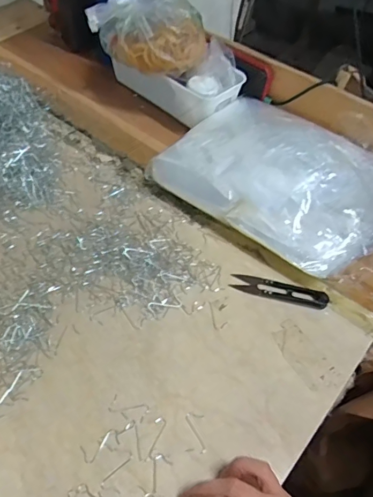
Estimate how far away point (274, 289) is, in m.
0.47
